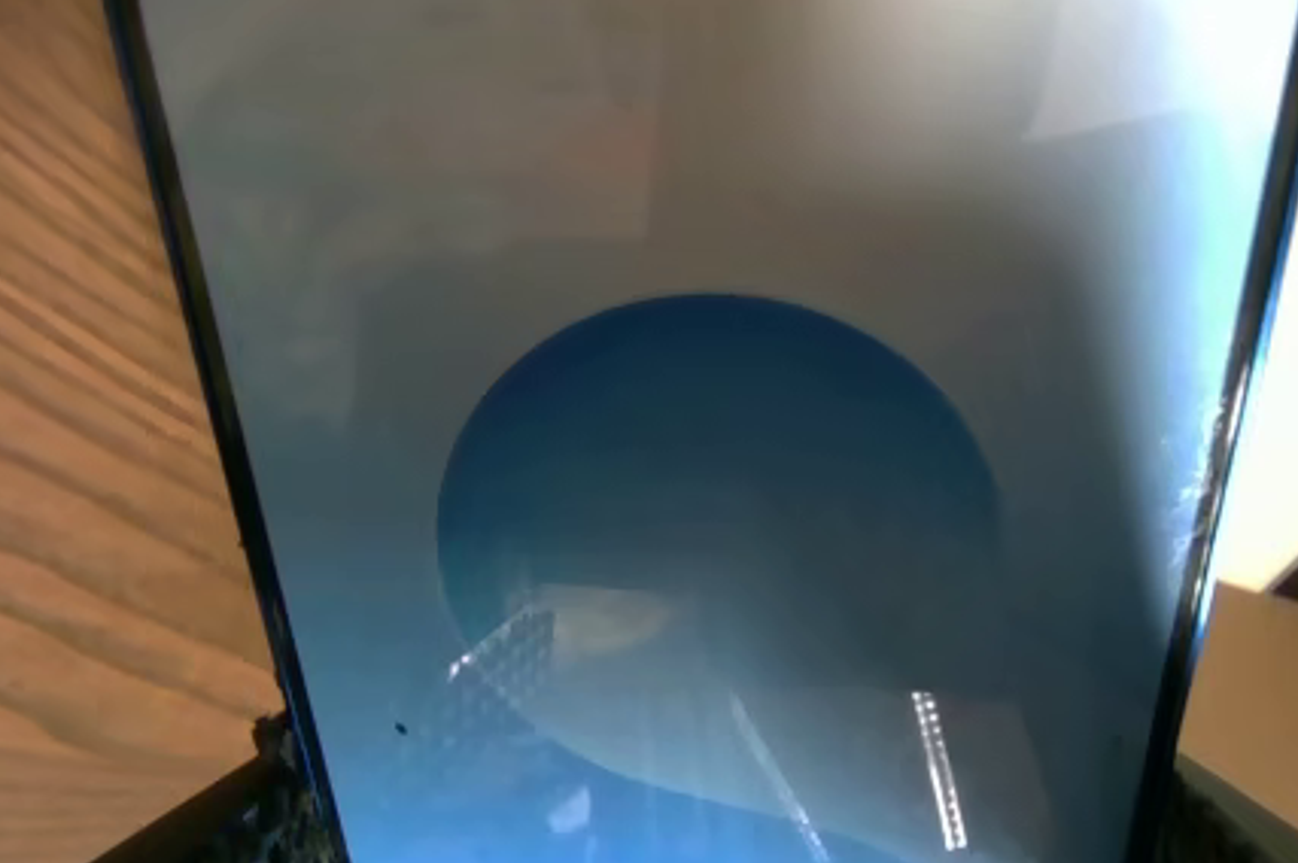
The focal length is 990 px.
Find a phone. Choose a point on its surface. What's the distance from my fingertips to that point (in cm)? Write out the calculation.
Where the fingertips would meet: pixel (726, 806), depth ≈ 9.5 cm
Phone: pixel (724, 229), depth ≈ 6.8 cm
Forward = object depth - fingertip depth = 6.8 - 9.5 = -2.7 cm
Right of the fingertips ≈ 0.0 cm
Down from the fingertips ≈ -4.9 cm
Total distance = sqrt(forward^2 + right^2 + down^2) = sqrt((-2.7)^2 + 0.0^2 + (-4.9)^2) = 5.6 cm
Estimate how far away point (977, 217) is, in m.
0.066
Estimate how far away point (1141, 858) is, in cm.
8.7
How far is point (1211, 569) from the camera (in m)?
0.076
